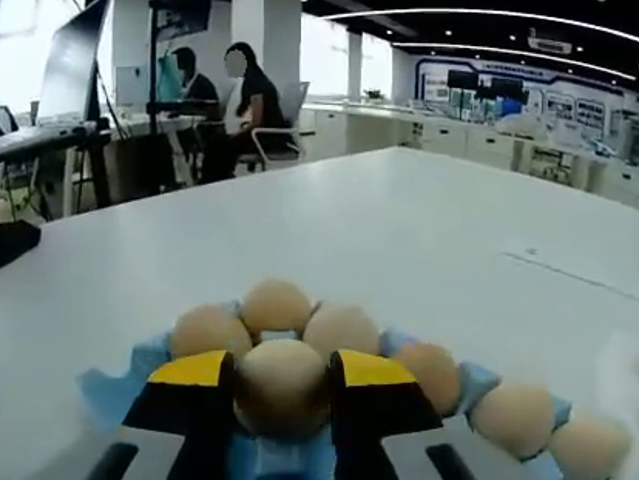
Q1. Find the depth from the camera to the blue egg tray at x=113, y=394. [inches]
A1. 5.0 inches

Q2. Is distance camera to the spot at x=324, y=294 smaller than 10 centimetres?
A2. no

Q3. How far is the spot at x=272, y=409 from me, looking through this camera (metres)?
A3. 0.112 metres

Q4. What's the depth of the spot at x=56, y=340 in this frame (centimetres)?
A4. 17.2 centimetres

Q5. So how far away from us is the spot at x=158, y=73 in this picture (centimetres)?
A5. 134.7 centimetres

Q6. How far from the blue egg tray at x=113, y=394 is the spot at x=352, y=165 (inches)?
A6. 26.4 inches

